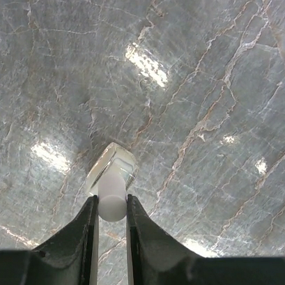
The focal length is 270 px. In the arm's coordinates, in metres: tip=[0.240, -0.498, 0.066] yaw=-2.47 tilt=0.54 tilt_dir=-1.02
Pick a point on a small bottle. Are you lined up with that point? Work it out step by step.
Small bottle: pixel (114, 166)
Going straight down, the gripper lands at: (113, 202)
Offset right in the picture: about 0.003 m
Offset up in the picture: about 0.005 m
Picture right, in the arm's axes = (cos(yaw), sin(yaw)) = (cos(-2.47), sin(-2.47)) = (-0.783, -0.622)
Picture up, in the arm's axes = (-sin(yaw), cos(yaw)) = (0.622, -0.783)
Move = offset right * picture right + offset up * picture up = 0.003 * (-0.783, -0.622) + 0.005 * (0.622, -0.783) = (0.001, -0.006) m
New position = tip + move = (0.240, -0.498) + (0.001, -0.006) = (0.241, -0.504) m
Distance to move = sqrt(0.001^2 + (-0.006)^2) = 0.006 m
Lined up (within 0.02 m)? 0.006 < 0.02, so yes
